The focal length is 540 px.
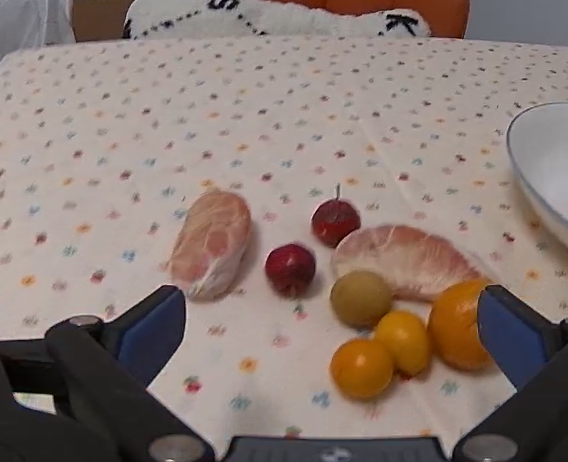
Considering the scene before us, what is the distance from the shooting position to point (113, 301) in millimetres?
246

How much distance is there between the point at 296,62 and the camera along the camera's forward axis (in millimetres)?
479

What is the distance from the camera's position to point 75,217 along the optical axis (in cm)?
29.2

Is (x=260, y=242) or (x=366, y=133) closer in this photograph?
(x=260, y=242)

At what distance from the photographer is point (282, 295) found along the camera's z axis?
25.7 cm

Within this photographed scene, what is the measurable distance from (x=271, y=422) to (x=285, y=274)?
0.234 feet

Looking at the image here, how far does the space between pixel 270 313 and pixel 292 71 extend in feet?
0.918

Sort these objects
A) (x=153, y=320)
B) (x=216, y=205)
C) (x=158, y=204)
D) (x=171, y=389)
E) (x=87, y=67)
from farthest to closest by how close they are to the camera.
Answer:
(x=87, y=67)
(x=158, y=204)
(x=216, y=205)
(x=171, y=389)
(x=153, y=320)

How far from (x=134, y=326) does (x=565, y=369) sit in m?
0.091

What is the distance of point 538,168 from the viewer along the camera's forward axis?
330mm

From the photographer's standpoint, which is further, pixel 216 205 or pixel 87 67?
pixel 87 67

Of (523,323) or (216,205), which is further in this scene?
(216,205)

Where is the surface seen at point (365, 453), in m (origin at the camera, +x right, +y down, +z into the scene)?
(0.010, 0.028, 0.062)

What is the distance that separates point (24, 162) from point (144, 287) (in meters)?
0.148

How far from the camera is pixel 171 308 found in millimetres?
138

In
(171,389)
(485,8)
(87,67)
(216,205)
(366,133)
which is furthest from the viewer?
(485,8)

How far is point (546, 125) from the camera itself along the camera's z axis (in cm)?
34.7

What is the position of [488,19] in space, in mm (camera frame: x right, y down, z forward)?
(680, -701, 1591)

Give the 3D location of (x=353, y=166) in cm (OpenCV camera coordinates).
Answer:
(4.6, -4.2, 34.8)

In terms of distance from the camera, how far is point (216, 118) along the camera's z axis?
38.7cm

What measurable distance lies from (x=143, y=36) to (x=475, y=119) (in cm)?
54.8

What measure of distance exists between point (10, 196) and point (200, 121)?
0.490ft

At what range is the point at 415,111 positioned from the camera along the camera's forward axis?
41.7 cm
